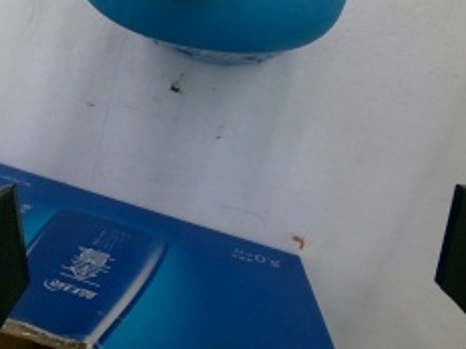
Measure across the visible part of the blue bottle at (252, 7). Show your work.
Actual span ~ 7.3 cm
Endpoints: (95, 7), (342, 7)
Apparent span = 342 - 95 = 247 px
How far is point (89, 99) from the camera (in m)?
0.29
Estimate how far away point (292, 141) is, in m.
0.29
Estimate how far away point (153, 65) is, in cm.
28.1
